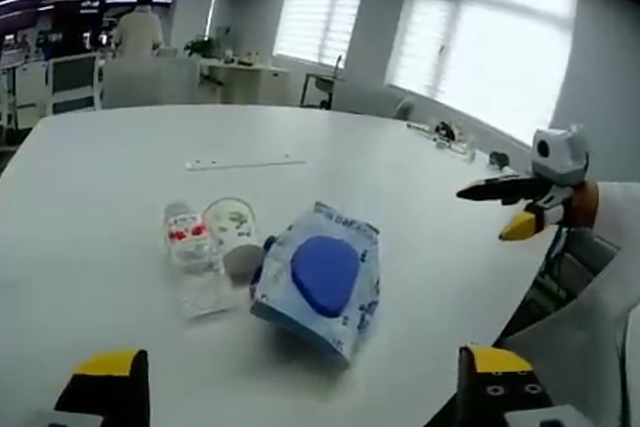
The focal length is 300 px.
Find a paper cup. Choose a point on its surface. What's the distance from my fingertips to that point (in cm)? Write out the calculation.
Where the fingertips would meet: pixel (297, 337), depth ≈ 12.4 cm
Paper cup: pixel (228, 217), depth ≈ 35.3 cm
Forward = object depth - fingertip depth = 35.3 - 12.4 = 22.9 cm
Right of the fingertips ≈ -8.8 cm
Down from the fingertips ≈ -5.6 cm
Total distance = sqrt(forward^2 + right^2 + down^2) = sqrt(22.9^2 + (-8.8)^2 + (-5.6)^2) = 25.2 cm
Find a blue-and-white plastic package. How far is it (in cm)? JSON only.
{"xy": [315, 287], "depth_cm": 29.9}
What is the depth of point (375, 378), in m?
0.27
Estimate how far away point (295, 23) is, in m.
3.79
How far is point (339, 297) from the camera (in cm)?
30.3
